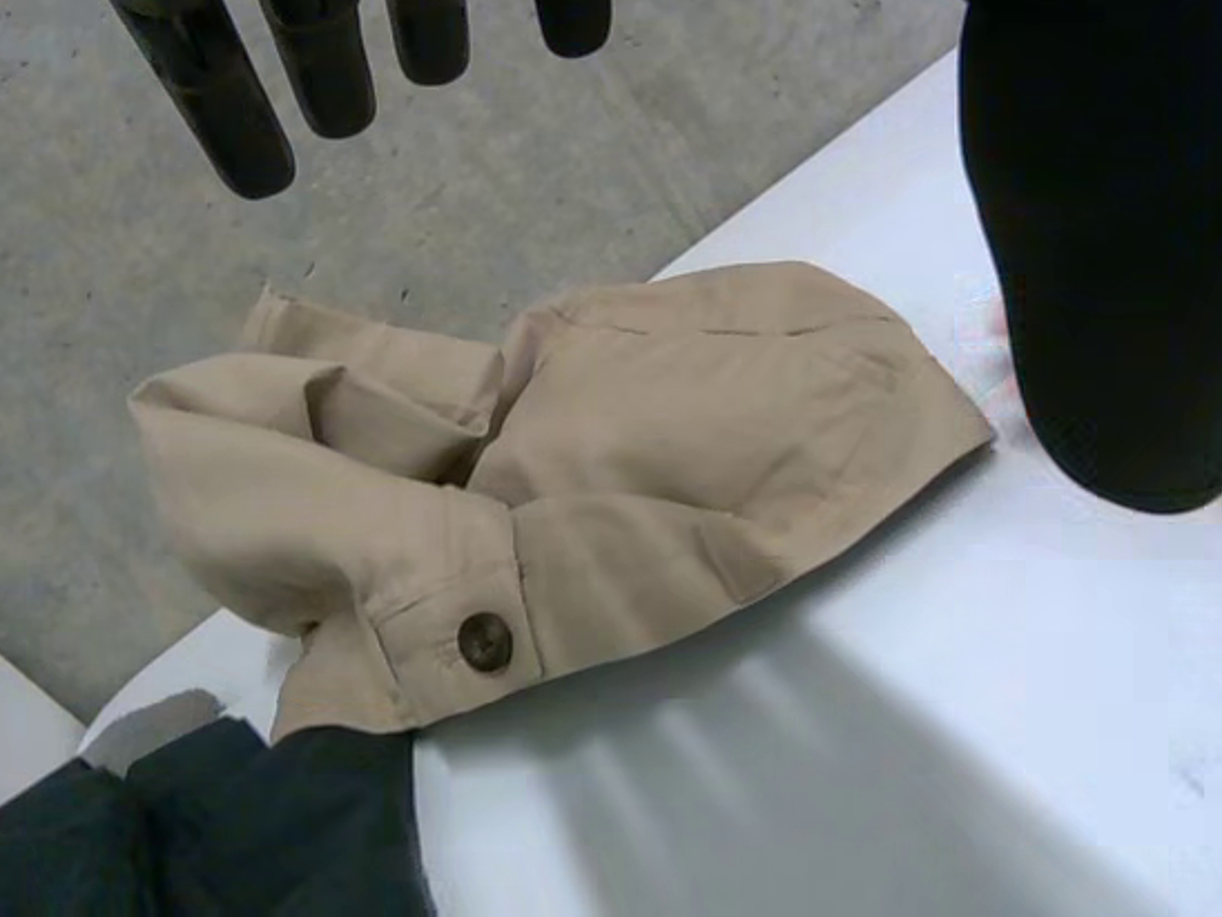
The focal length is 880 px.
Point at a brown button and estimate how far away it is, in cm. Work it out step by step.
Location: (482, 641)
Edges: (485, 612), (485, 672)
Size in the image = 672 − 612 = 60 px
Physical size ≈ 1.8 cm
Distance = focal length × physical size / size in the image = 880 × 1.8 / 60 = 26.4 cm
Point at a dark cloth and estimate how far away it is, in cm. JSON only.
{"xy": [221, 837], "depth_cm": 28.9}
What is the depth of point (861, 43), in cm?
68.4
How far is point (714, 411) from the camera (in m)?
0.320
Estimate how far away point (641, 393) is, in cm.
35.4
